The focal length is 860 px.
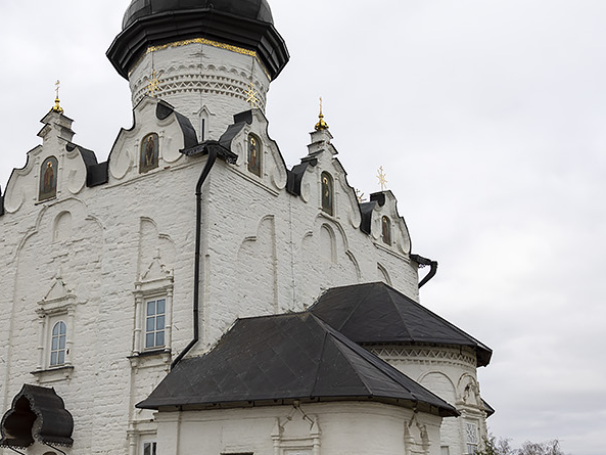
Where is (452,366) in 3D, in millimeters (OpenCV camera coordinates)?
(3793, 3581, 22445)

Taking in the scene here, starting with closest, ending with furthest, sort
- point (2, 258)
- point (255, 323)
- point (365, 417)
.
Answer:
1. point (365, 417)
2. point (255, 323)
3. point (2, 258)

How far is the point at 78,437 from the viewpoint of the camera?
21.4 meters

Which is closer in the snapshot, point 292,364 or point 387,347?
point 292,364

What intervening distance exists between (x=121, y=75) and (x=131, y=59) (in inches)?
52.0

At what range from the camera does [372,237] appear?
2882cm

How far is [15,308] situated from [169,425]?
25.2 ft

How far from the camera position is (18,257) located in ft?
81.1

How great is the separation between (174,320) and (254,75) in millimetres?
10561

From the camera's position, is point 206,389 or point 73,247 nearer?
point 206,389

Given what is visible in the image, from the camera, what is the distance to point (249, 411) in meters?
18.2

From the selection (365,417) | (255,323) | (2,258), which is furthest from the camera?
(2,258)

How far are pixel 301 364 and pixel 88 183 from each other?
9303 mm

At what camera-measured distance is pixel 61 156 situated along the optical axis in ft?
82.0

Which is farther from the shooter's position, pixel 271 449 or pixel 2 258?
pixel 2 258

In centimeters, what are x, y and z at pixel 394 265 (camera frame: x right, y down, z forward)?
(311, 132, 3005)

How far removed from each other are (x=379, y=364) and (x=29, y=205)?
38.9 ft

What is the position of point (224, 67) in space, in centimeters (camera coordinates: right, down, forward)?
(-257, -513, 2792)

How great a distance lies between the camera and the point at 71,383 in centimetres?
2211

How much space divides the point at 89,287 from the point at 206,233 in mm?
3968

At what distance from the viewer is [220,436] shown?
18.4 metres

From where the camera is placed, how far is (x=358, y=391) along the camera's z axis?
56.4ft

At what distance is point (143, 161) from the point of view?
23.4 m
